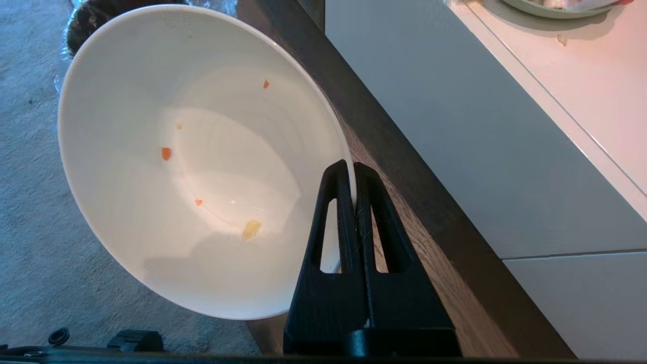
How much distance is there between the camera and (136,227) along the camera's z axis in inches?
6.42

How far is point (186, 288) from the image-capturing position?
16.6 cm

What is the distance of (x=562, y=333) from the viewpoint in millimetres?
556

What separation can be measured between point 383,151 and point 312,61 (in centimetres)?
30.1

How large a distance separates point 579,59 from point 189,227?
431 mm

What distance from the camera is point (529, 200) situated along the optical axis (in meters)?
0.438

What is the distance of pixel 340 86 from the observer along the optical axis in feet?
2.691

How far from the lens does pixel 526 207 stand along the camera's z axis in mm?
452

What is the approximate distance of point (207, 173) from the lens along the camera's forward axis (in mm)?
181

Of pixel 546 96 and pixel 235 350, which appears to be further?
pixel 235 350

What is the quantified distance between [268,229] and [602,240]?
39.7 centimetres

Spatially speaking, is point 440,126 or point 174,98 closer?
point 174,98

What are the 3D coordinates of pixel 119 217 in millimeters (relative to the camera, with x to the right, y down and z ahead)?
(-99, 15, 158)

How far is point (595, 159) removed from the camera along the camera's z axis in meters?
0.327

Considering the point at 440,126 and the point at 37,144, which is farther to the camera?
the point at 37,144

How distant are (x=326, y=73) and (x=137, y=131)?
2.378 ft

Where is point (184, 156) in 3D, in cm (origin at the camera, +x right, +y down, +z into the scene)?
(-7.5, -1.5, 17.6)
